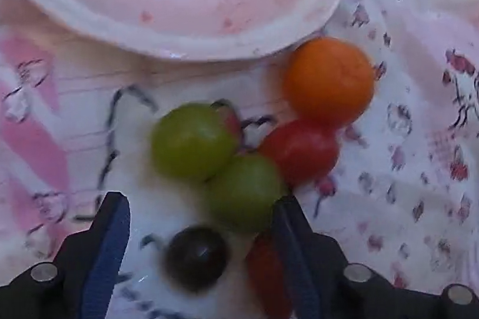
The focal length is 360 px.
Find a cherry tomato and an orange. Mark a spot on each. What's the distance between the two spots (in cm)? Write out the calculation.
Cherry tomato: at (304, 149), depth ≈ 14.8 cm
Orange: at (331, 77), depth ≈ 14.8 cm
Difference in the image plane ≈ 3.3 cm
Depth difference = 14.8 - 14.8 = 0.0 cm
Total distance = √(difference in the image plane² + depth difference²) = √(3.3² + 0.0²) = 3.3 cm
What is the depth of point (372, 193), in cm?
16.6
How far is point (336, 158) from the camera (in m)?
0.154
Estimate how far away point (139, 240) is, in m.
0.134
